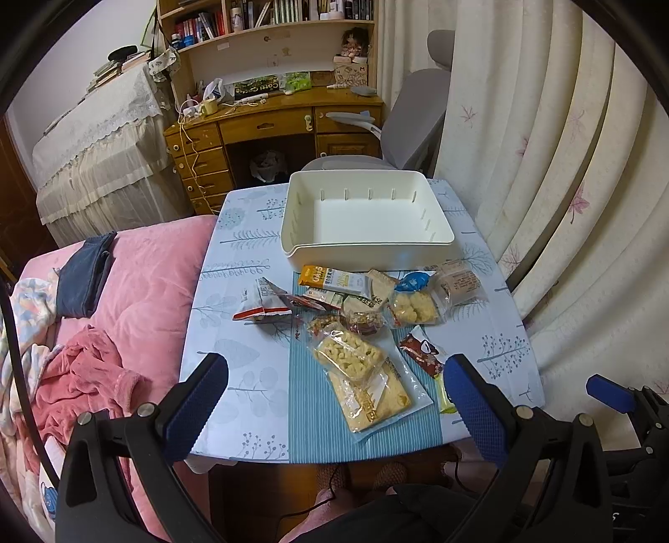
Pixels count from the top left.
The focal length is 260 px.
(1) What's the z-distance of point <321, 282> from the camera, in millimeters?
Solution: About 435 millimeters.
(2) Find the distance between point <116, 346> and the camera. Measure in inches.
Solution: The camera is 21.3 inches from point <116, 346>.
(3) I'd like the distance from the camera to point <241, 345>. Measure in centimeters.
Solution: Looks like 41.9 centimeters.
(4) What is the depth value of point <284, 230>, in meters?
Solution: It's about 0.471 meters away.
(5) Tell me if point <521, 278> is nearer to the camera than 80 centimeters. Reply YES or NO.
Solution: YES
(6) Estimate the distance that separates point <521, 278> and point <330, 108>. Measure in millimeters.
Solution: Roughly 1124 millimeters.
